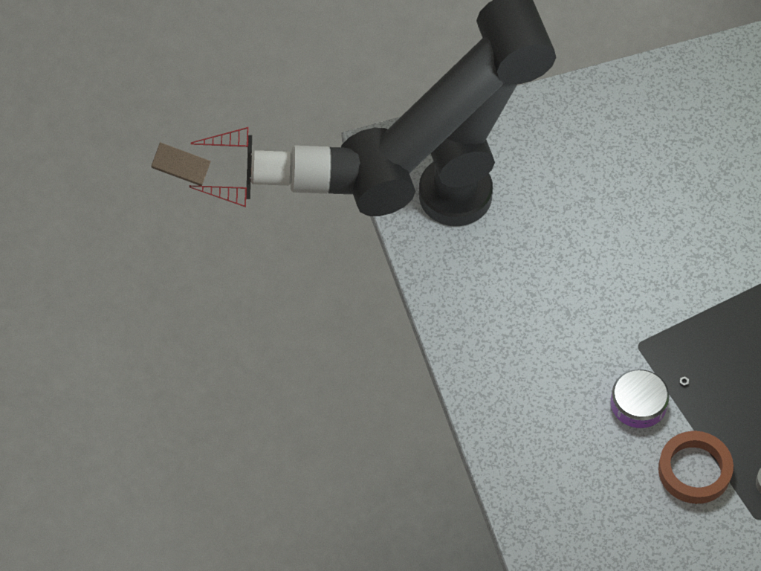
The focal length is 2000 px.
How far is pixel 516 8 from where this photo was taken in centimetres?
285.2

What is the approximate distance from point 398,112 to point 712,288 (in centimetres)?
134.4

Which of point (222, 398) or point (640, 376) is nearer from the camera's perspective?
point (640, 376)

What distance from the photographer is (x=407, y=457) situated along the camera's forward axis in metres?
3.876

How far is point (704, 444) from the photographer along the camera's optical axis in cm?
294.0

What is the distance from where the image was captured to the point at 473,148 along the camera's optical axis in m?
3.008

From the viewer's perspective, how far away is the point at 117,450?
12.767ft

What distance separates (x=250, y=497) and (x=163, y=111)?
3.076 feet

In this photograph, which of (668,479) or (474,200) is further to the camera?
(474,200)

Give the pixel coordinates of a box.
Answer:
(180, 163)

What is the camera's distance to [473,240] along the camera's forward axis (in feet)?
10.325

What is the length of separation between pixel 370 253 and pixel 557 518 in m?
1.309

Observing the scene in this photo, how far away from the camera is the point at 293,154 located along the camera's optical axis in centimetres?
289.6

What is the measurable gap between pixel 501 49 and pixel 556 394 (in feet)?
1.753

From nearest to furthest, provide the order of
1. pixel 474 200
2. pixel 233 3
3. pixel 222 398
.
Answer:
pixel 474 200
pixel 222 398
pixel 233 3

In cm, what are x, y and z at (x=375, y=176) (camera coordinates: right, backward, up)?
(-0.7, -287.7, 15.7)

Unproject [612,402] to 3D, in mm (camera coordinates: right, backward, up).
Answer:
(345, -2970, -174)

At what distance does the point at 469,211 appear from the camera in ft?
10.280
